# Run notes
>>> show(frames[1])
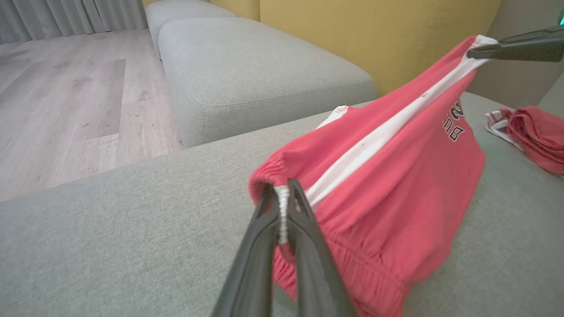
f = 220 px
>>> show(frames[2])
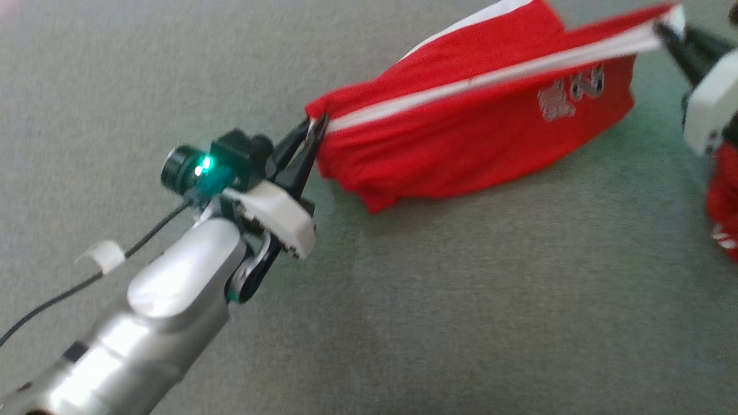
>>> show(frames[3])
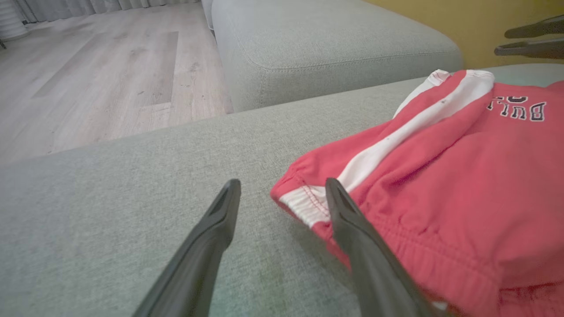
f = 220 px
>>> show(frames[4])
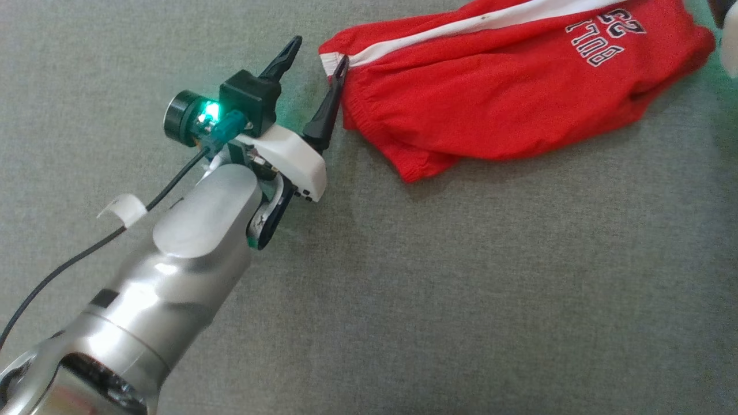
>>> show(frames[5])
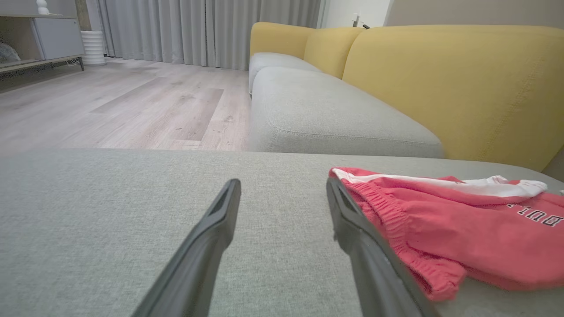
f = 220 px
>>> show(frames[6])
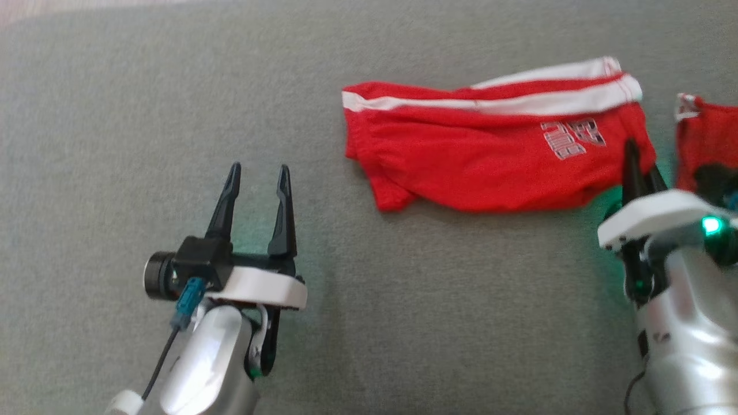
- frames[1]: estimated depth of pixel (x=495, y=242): 18.3 centimeters.
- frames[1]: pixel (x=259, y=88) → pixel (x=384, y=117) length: 40.6 centimeters.
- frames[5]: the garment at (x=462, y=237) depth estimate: 15.6 centimeters.
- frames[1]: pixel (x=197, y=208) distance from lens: 20.3 centimeters.
